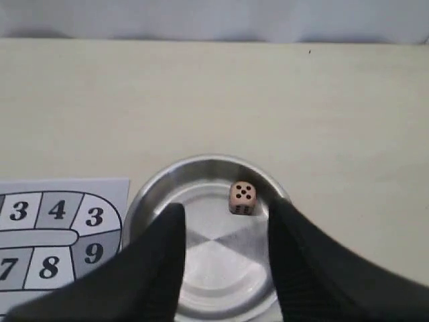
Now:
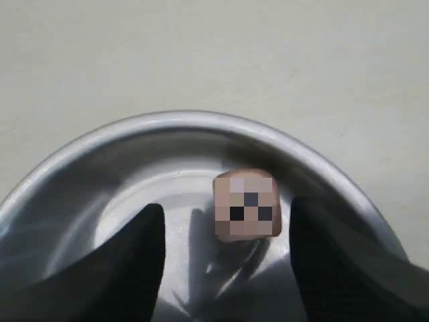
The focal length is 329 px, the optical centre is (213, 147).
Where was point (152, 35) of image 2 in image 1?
[212, 133]
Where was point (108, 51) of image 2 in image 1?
[192, 136]
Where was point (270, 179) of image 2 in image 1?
[252, 187]
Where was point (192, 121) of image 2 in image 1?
[228, 160]
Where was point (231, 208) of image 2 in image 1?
[237, 194]
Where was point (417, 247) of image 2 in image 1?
hidden
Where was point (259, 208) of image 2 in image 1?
[247, 195]
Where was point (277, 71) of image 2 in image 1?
[261, 156]
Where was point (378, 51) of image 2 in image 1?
[303, 156]
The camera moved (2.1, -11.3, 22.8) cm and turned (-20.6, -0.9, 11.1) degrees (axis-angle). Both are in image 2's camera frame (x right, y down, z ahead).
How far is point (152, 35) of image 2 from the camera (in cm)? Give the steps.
Same point in image 1: (212, 133)
Lens distortion: small
Corrected for the turn = (212, 133) rotated by (20.6, 0.9, -11.1) degrees = (202, 8)
Parallax in x = 202 − 152 = 50 px
Pixels from centre = 202 − 213 = -11 px
Depth = (focal length × move right − pixels from centre × move ahead) / parallax = (329 × 2.1 − (-11) × 22.8) / 50 = (690.9 − (-250.8)) / 50 = 941.7 / 50 = 18.8 cm
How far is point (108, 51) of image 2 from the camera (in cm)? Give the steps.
Same point in image 1: (192, 136)
Lens distortion: small
Corrected for the turn = (192, 136) rotated by (20.6, 0.9, -11.1) degrees = (182, 16)
Parallax in x = 182 − 108 = 74 px
Pixels from centre = 182 − 213 = -31 px
Depth = (focal length × move right − pixels from centre × move ahead) / parallax = (329 × 2.1 − (-31) × 22.8) / 74 = (690.9 − (-706.8)) / 74 = 1397.7 / 74 = 18.9 cm
